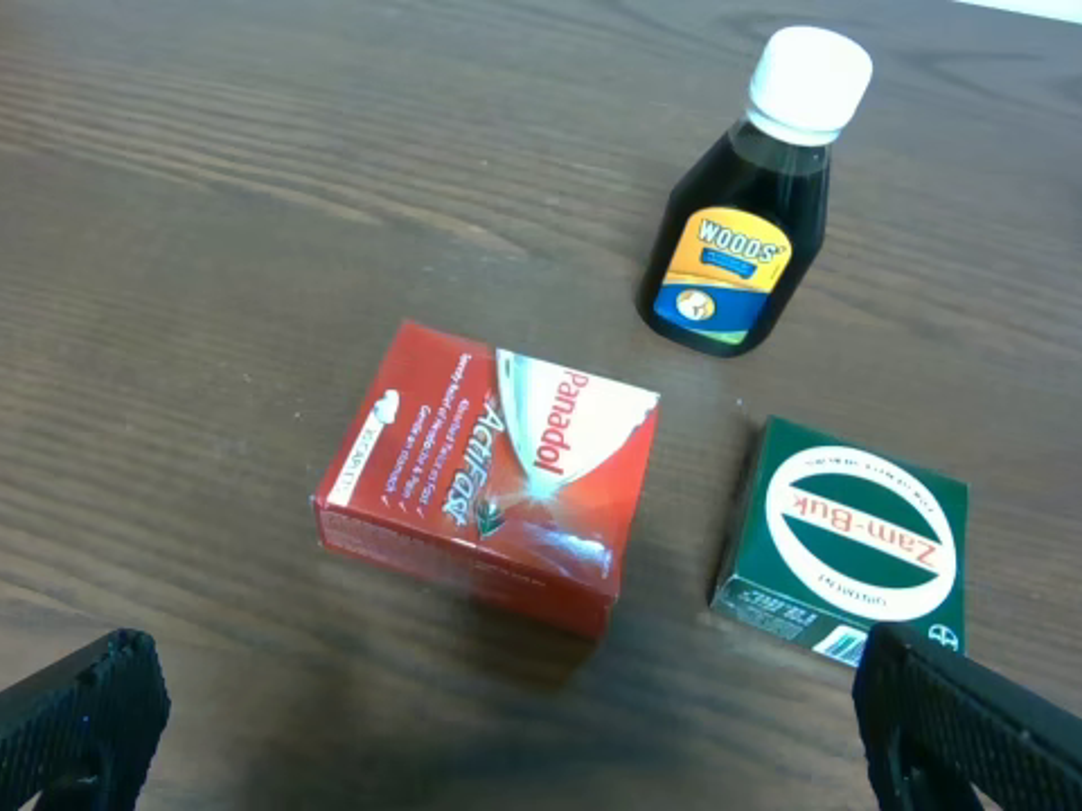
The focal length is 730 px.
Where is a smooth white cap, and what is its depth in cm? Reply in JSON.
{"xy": [814, 66], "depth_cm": 20.3}
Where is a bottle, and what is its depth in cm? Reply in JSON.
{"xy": [745, 221], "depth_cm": 23.4}
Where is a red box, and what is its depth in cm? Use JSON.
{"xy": [479, 487], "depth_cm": 20.4}
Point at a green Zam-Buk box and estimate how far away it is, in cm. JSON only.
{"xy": [844, 562], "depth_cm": 20.7}
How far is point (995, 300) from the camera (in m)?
0.317
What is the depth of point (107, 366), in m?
0.255
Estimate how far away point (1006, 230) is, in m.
0.349
